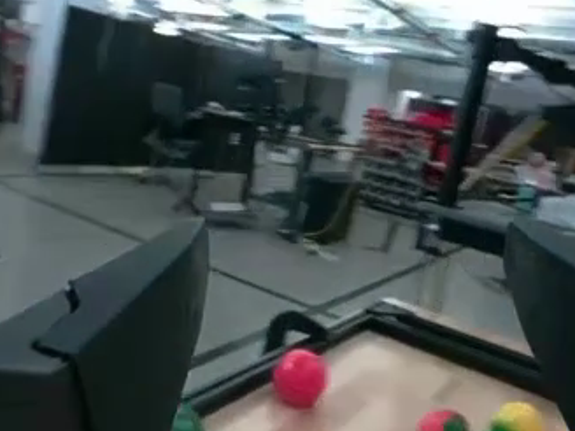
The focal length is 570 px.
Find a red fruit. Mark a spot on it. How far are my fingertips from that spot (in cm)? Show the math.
Where the fingertips would meet: at (360, 243), depth ≈ 11.0 cm
Red fruit: at (300, 368), depth ≈ 59.4 cm
Forward = object depth − fingertip depth = 59.4 − 11.0 = 48.4 cm
Right of the fingertips ≈ -1.8 cm
Down from the fingertips ≈ 21.6 cm
Total distance = √(forward² + right² + down²) = √(48.4² + (-1.8)² + 21.6²) = 53.0 cm
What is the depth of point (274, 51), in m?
4.944
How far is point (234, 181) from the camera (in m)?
4.932
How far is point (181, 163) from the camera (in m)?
5.047
